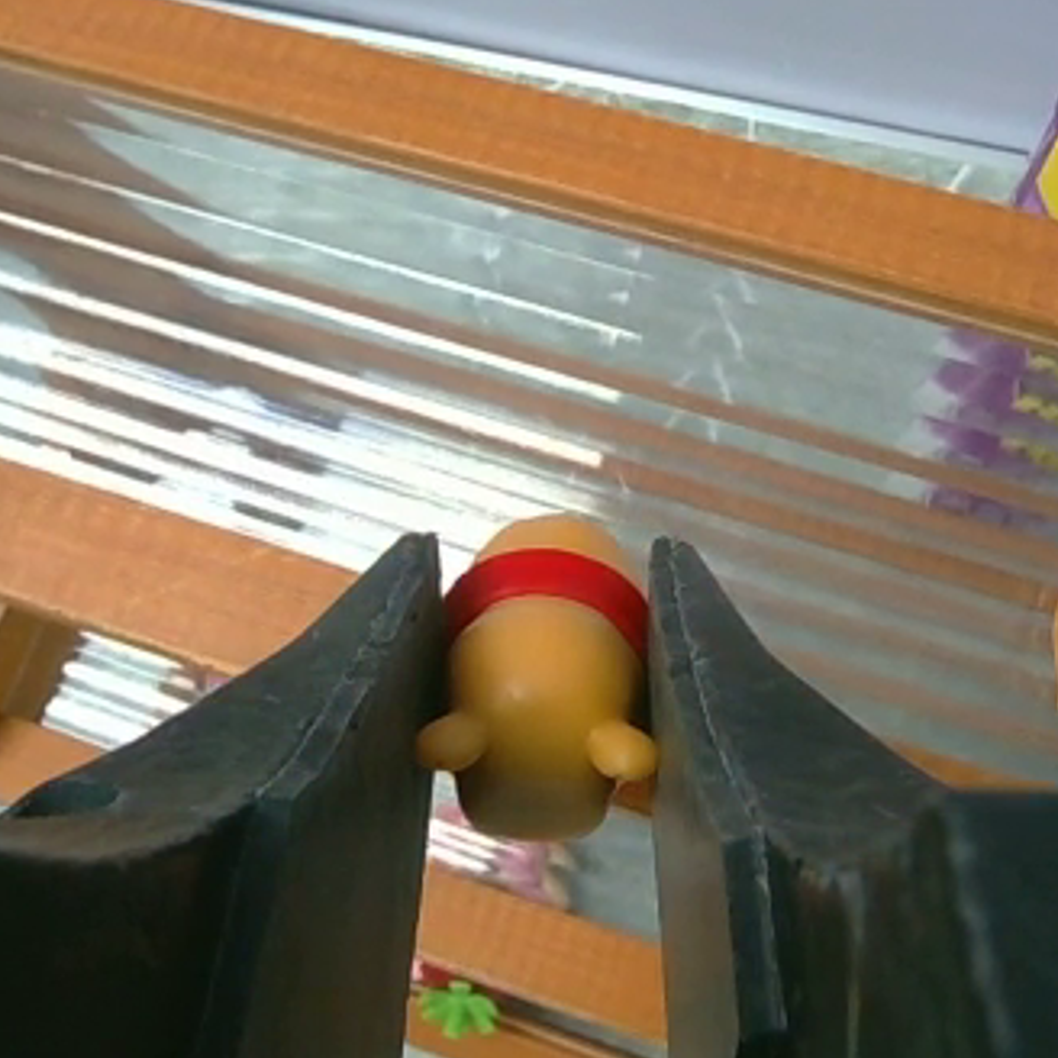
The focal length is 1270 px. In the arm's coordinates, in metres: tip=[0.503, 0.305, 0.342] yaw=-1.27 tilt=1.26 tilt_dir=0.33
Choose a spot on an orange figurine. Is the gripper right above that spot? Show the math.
Orange figurine: pixel (540, 740)
Spot straight below the gripper: (544, 570)
Error right in the image ≈ 0.002 m
Error up in the image ≈ -0.023 m
Image right, in the arm's axes = (cos(yaw), sin(yaw)) = (cos(-1.27), sin(-1.27)) = (0.296, -0.955)
Image up, in the arm's axes = (-sin(yaw), cos(yaw)) = (0.955, 0.296)
Move = error right × image right + error up × image up = 0.002 × (0.296, -0.955) + (-0.023) × (0.955, 0.296) = (-0.021, -0.009) m
Goal = tip + move = (0.503, 0.305) + (-0.021, -0.009) = (0.482, 0.296) m
Length of the move = √((-0.021)² + (-0.009)²) = 0.023 m
Lined up (within 0.02 m)? 0.023 ≥ 0.02, so no
